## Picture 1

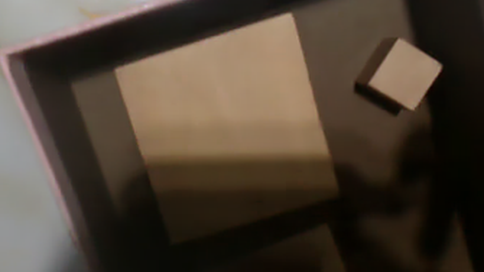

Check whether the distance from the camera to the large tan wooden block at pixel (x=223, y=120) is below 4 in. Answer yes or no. No.
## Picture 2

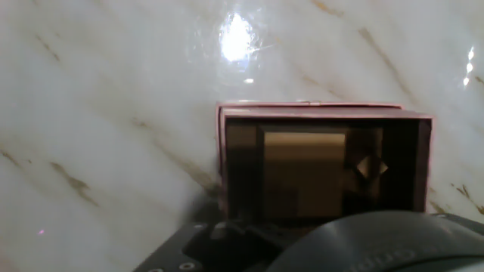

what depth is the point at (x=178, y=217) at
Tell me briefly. Maybe 12.4 in.
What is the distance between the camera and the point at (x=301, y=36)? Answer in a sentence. It's roughly 11.8 in from the lens.
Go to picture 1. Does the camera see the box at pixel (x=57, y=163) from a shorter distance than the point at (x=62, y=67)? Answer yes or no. Yes.
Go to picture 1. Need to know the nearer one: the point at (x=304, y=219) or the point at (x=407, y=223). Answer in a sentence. The point at (x=304, y=219) is closer.
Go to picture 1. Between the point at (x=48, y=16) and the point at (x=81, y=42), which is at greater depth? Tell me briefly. Probably the point at (x=48, y=16).
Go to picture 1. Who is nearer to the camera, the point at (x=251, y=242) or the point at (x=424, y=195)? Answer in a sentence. I'd say the point at (x=251, y=242).
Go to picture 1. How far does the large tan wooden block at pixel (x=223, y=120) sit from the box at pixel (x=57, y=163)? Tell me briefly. Roughly 2.1 in in a straight line.
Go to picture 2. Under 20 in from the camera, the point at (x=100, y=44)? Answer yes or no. Yes.
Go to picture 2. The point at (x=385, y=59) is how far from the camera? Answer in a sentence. Its depth is about 12.0 in.
